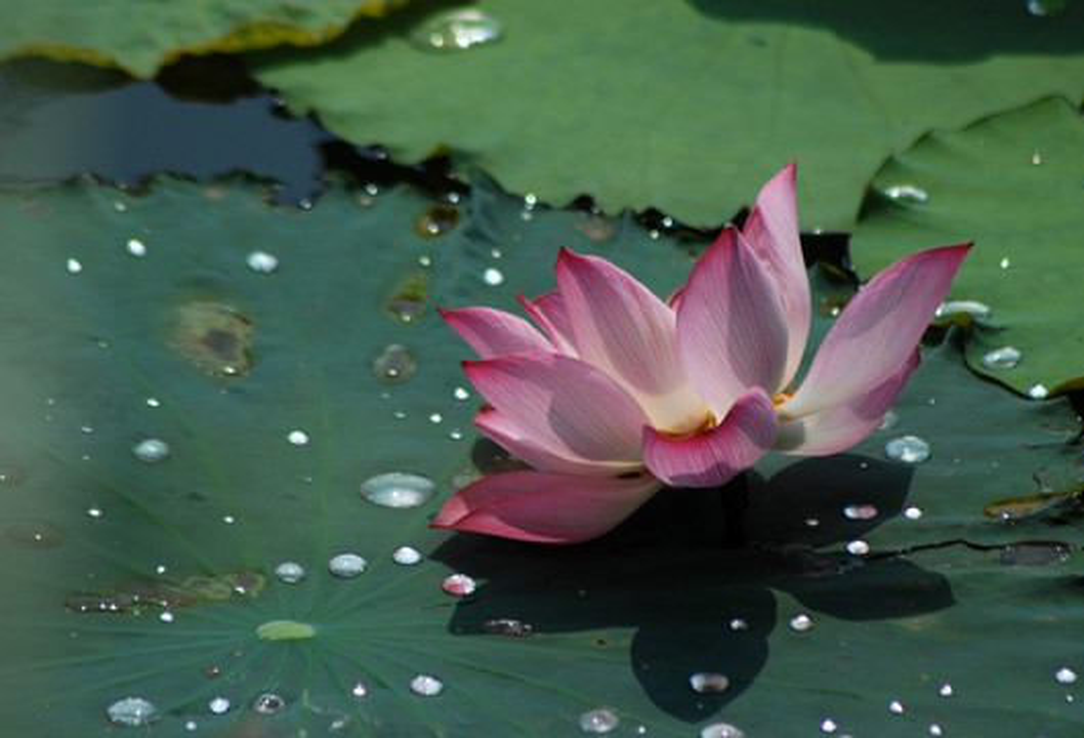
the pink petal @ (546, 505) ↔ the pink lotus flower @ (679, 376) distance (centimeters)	5
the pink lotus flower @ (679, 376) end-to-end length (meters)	0.17
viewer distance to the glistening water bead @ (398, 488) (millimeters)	608
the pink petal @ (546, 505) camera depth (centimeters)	57
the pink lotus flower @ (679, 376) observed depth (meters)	0.57
